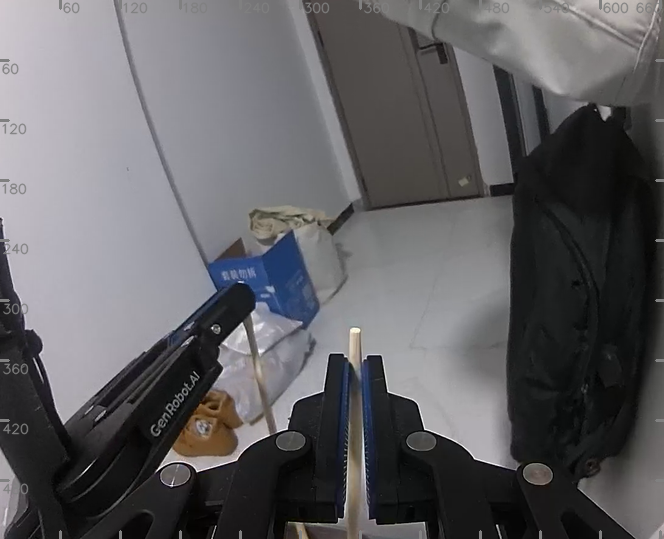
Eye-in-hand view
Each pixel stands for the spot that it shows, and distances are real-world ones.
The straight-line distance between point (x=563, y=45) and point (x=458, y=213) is 2.05 m.
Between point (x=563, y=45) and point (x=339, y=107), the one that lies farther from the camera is point (x=339, y=107).
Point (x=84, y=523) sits 0.08 m from the camera.
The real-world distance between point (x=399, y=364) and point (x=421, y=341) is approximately 0.13 m.
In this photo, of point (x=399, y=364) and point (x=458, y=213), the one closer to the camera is point (x=399, y=364).
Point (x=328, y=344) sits 1.37 m from the camera.
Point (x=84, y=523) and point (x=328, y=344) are 1.31 m apart.
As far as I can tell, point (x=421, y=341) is 1.23 m from the camera.
